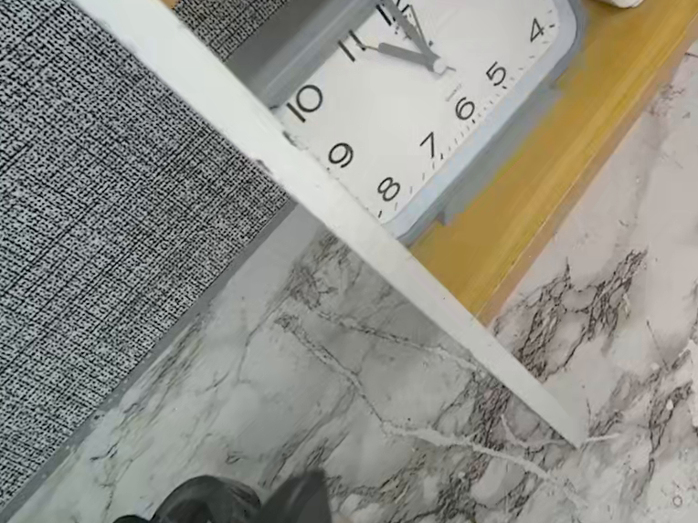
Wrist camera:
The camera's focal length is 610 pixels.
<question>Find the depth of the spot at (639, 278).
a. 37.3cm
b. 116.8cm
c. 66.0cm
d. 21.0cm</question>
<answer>a. 37.3cm</answer>
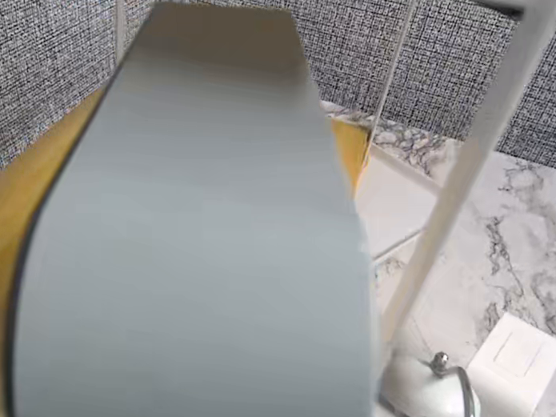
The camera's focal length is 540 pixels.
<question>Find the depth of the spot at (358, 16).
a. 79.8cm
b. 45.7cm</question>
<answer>a. 79.8cm</answer>
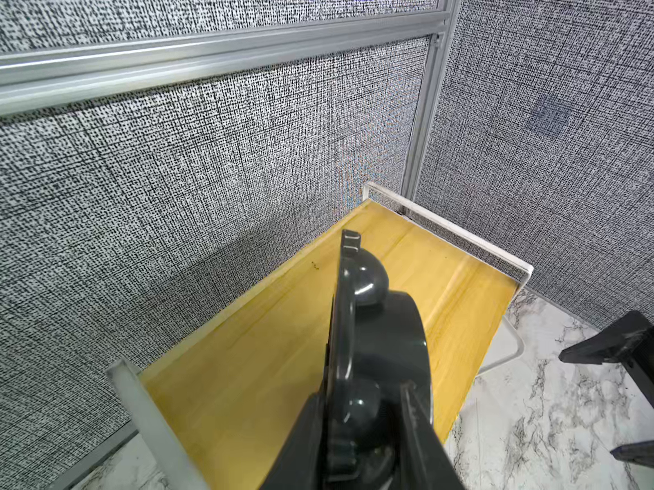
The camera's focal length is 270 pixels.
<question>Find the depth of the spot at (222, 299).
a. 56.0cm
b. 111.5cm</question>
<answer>a. 56.0cm</answer>
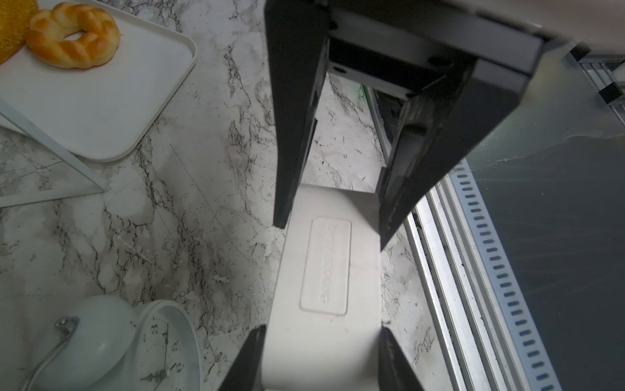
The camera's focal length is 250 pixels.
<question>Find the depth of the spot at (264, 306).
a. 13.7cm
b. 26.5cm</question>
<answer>b. 26.5cm</answer>
